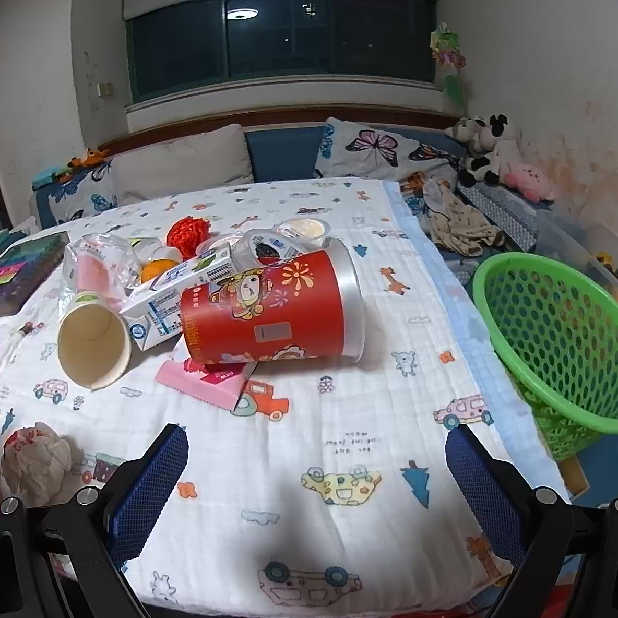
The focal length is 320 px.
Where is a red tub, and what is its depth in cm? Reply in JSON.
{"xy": [273, 312], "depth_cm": 19.9}
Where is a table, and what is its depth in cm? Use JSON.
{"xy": [367, 417], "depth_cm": 21.8}
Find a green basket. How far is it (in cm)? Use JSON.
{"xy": [570, 345], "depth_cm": 38.0}
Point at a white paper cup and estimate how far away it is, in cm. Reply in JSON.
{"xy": [93, 345], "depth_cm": 23.2}
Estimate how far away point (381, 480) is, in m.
0.183
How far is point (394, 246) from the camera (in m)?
0.397
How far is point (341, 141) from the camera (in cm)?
111.6
